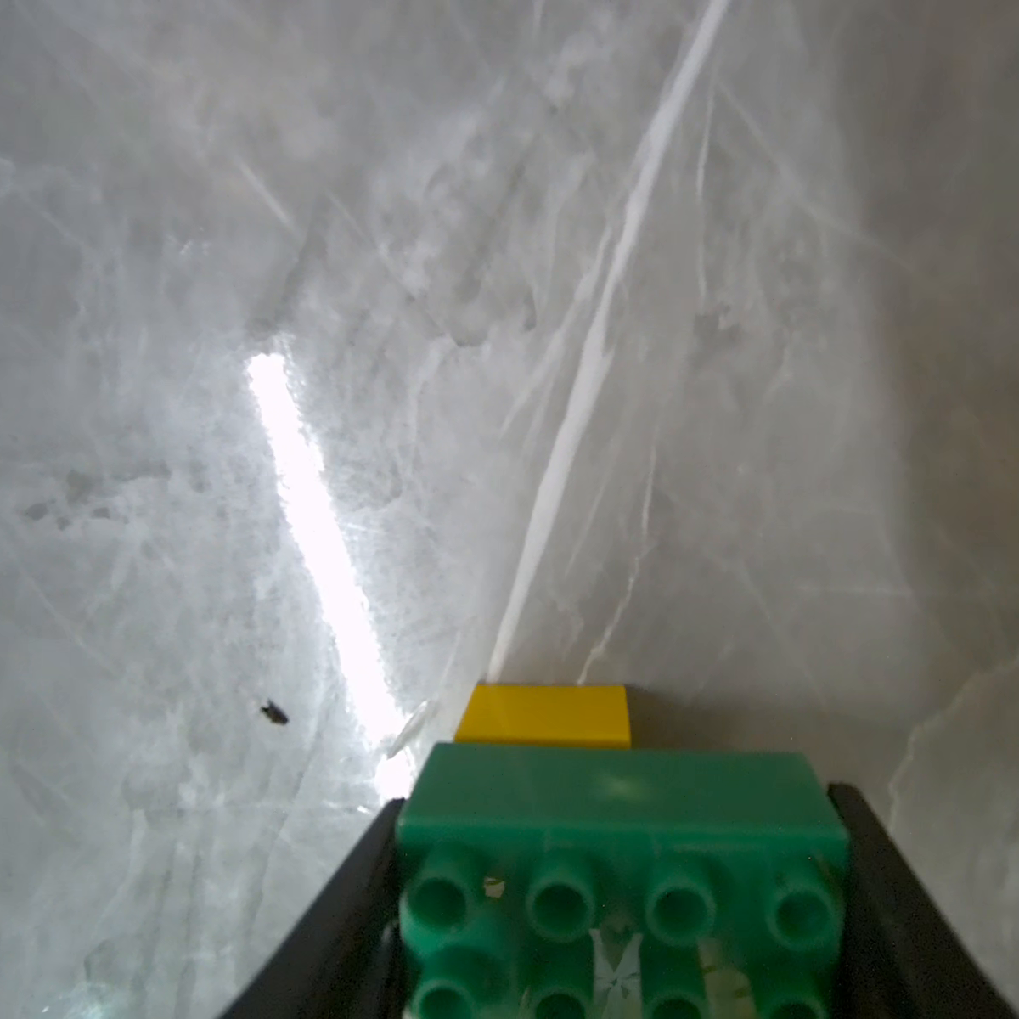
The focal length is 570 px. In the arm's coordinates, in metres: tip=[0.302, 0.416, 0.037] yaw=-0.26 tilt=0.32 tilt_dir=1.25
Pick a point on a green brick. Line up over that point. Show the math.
Green brick: at (623, 822)
Spot straight below the gripper: (585, 833)
Error right in the image ≈ 0.005 m
Error up in the image ≈ 0.013 m
Image right, in the arm's axes = (cos(yaw), sin(yaw)) = (cos(-0.26), sin(-0.26)) = (0.966, -0.257)
Image up, in the arm's axes = (-sin(yaw), cos(yaw)) = (0.257, 0.966)
Move = error right × image right + error up × image up = 0.005 × (0.966, -0.257) + 0.013 × (0.257, 0.966) = (0.008, 0.011) m
Target = tip + move = (0.302, 0.416) + (0.008, 0.011) = (0.310, 0.427) m
Distance to move = √(0.008² + 0.011²) = 0.014 m
Lined up before the move (within 0.02 m)? 0.014 < 0.02, so yes
